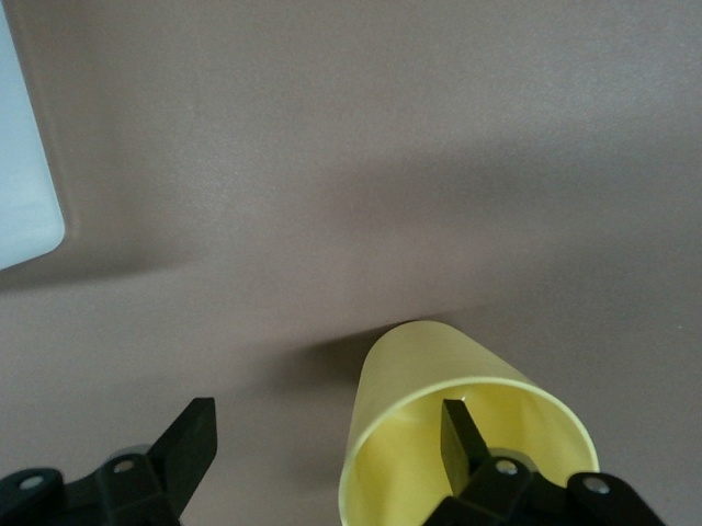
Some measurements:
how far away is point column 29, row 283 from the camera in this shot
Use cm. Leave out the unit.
19.1
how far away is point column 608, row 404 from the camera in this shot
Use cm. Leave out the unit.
21.1
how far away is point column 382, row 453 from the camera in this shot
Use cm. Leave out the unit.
17.6
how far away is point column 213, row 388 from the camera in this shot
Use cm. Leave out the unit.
20.3
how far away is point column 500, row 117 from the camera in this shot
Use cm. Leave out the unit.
18.3
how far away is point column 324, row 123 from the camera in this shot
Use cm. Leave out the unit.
18.1
